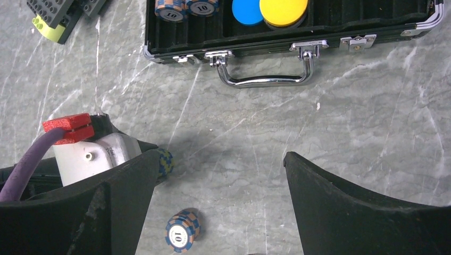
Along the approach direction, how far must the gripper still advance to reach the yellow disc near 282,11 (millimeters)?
167 mm
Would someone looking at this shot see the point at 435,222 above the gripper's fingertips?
nope
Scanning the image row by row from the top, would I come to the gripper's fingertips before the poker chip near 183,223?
yep
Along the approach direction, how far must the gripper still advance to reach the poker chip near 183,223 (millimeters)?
7 mm
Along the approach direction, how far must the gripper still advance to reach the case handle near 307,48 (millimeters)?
117 mm
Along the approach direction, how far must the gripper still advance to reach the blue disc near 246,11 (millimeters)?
189 mm
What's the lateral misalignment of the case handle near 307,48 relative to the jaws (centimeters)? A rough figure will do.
8 cm to the right
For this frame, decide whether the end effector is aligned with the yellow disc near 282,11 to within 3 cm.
nope
